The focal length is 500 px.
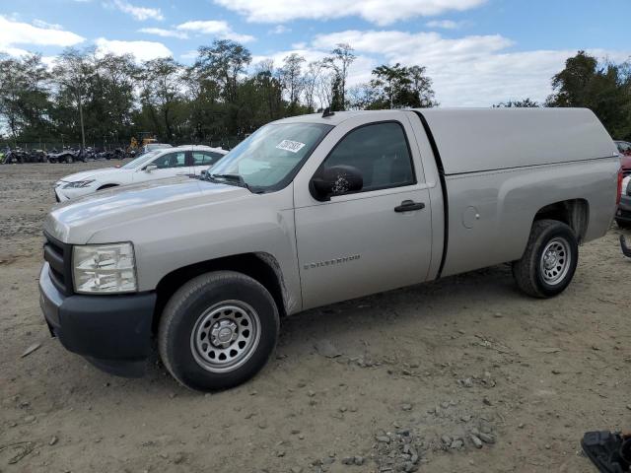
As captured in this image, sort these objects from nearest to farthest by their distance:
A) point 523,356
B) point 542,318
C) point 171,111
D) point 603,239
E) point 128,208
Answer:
point 128,208 < point 523,356 < point 542,318 < point 603,239 < point 171,111

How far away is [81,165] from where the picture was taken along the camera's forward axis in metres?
43.5

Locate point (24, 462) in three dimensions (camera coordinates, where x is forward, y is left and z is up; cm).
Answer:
(277, 162, -126)

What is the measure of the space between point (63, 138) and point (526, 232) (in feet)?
260

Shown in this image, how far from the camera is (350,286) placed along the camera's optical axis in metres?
3.87

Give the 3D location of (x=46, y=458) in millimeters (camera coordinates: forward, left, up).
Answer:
(2803, 1514, -1253)

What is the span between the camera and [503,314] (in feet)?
15.5

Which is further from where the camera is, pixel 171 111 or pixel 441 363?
pixel 171 111

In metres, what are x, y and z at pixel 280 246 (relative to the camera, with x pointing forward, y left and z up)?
(3.46, 0.24, -0.07)

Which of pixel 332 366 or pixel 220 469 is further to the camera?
pixel 332 366

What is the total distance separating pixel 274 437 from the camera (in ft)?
9.70

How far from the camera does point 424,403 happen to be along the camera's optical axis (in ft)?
10.7

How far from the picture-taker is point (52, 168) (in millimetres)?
35219

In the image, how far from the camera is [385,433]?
296cm

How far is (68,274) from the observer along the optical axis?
3033 mm

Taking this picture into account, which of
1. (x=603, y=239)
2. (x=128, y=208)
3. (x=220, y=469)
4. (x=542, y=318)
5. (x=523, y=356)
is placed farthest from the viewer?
(x=603, y=239)

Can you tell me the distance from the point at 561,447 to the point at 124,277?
270 centimetres

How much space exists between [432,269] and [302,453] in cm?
204

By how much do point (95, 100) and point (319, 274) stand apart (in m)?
81.4

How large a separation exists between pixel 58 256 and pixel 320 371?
198 centimetres

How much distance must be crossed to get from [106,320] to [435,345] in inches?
100

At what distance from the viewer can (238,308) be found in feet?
11.0

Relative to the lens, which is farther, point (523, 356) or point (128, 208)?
point (523, 356)
